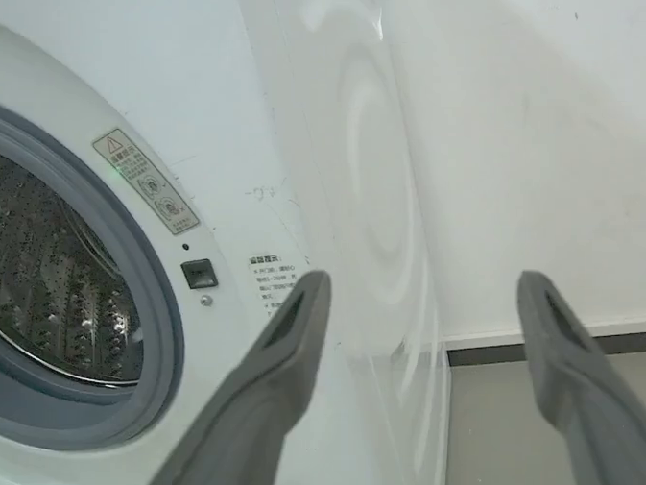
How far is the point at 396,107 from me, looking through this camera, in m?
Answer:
The distance between the lens and the point at 396,107 is 0.693 m.
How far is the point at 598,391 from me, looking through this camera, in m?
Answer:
The distance between the lens and the point at 598,391 is 0.070 m.
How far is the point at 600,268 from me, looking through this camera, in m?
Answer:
The distance between the lens and the point at 600,268 is 0.762 m.
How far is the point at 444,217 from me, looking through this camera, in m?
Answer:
The distance between the lens and the point at 444,217 is 0.819 m.
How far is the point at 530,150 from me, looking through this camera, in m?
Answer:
The distance between the lens and the point at 530,150 is 0.731 m.
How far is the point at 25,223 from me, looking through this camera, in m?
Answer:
The distance between the lens and the point at 25,223 is 0.697 m.
